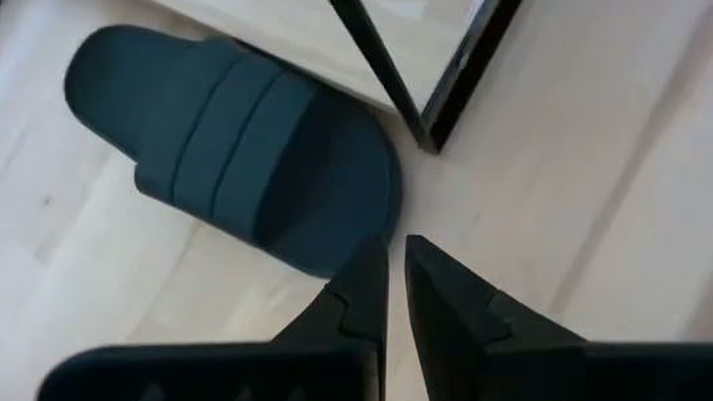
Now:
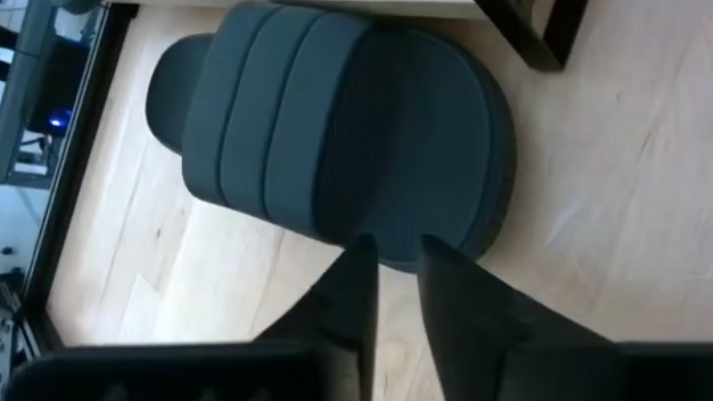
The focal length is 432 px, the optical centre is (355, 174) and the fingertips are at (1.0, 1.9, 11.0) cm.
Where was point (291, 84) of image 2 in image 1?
[251, 127]
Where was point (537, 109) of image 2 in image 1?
[418, 175]
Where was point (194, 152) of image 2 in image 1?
[152, 155]
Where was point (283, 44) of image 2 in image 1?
[250, 92]
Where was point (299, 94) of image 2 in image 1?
[257, 135]
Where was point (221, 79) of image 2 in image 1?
[186, 101]
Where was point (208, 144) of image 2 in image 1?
[166, 153]
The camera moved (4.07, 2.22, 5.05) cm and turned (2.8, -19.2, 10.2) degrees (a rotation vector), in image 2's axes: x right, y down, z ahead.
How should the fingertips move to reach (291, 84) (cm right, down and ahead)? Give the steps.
In image 1: (251, 127)
Lens distortion: small
Corrected for the turn = (251, 127) rotated by (-2.8, 19.2, -10.2) degrees = (393, 155)
Disparity in x = 393 − 291 = 102 px
Pixels from centre = 393 − 355 = 38 px
Depth = (focal length × move right − pixels from centre × move ahead) ÷ disparity = (432 × 4.07 − 38 × 5.05) ÷ 102 = (1758.24 − 191.9) ÷ 102 = 1566.34 ÷ 102 = 15.4 cm
Right of the camera = (x − centre x) × depth ÷ focal length = (291 − 355) × 15.4 ÷ 432 = -2.3 cm
Down from the camera = (y − centre y) × depth ÷ focal length = (84 − 174) × 15.4 ÷ 432 = -3.2 cm
Offset = (right, down, depth) − fingertips = (-2.3, -3.2, 15.4) − (1.0, 1.9, 11.0) = (-3.3, -5.1, 4.4) cm
Would closing now pinch that exact spot? no
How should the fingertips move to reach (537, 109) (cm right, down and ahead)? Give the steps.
In image 1: (418, 175)
Lens distortion: small
Corrected for the turn = (418, 175) rotated by (-2.8, 19.2, -10.2) degrees = (580, 171)
Disparity in y = 171 − 109 = 62 px
Pixels from centre = 171 − 174 = -3 px
Depth = (focal length × move down − pixels from centre × move ahead) ÷ disparity = (432 × 2.22 − (-3) × 5.05) ÷ 62 = (959.04 − (-15.15)) ÷ 62 = 974.19 ÷ 62 = 15.7 cm
Right of the camera = (x − centre x) × depth ÷ focal length = (537 − 355) × 15.7 ÷ 432 = 6.6 cm
Down from the camera = (y − centre y) × depth ÷ focal length = (109 − 174) × 15.7 ÷ 432 = -2.4 cm
Offset = (right, down, depth) − fingertips = (6.6, -2.4, 15.7) − (1.0, 1.9, 11.0) = (5.6, -4.3, 4.7) cm
Would closing now pinch that exact spot? no
